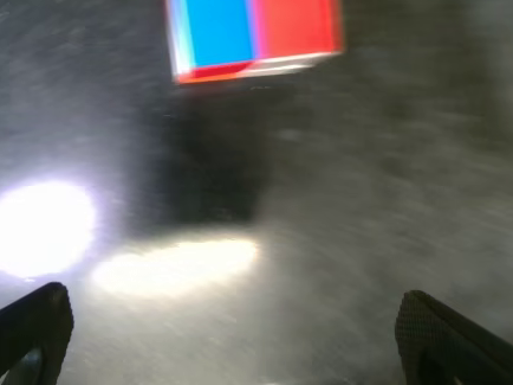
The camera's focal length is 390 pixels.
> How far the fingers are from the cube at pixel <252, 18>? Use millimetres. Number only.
81
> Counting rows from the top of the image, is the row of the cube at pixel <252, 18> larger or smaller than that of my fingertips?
smaller
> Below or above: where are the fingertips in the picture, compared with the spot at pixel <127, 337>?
above
